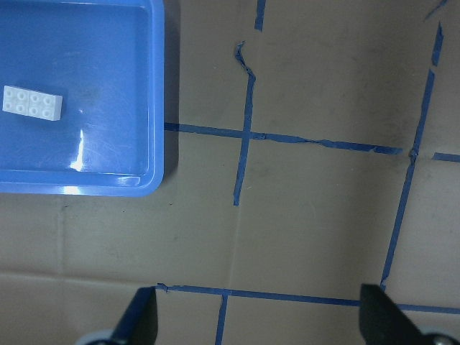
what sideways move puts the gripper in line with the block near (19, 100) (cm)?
27.9 to the left

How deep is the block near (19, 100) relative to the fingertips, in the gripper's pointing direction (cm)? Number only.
27.3

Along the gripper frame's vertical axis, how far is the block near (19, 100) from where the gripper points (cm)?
11.8 up

